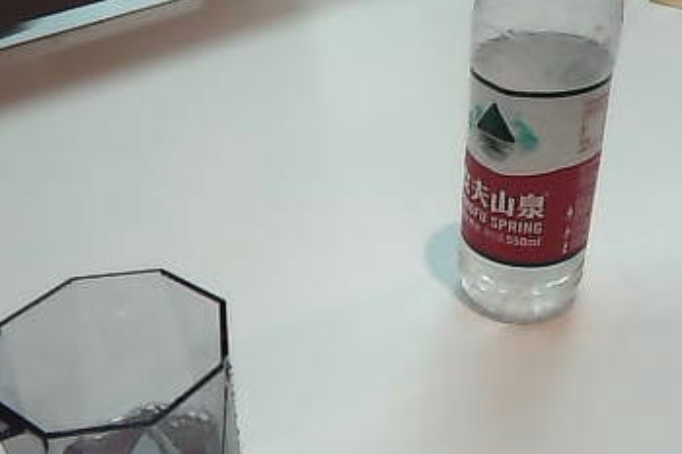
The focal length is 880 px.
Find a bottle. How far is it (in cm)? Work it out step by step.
Location: (546, 28)
Endpoints: (471, 56), (611, 74)
Apparent size = sqrt((611 - 471)^2 + (74 - 56)^2) = 141 px
Real size: about 5.9 cm
Distance = focal length * real size / apparent size = 880 * 5.9 / 141 = 36.8 cm
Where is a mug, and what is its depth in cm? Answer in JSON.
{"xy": [100, 388], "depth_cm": 33.9}
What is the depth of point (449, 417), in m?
0.40
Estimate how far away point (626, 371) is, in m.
0.41
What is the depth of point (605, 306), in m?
0.45
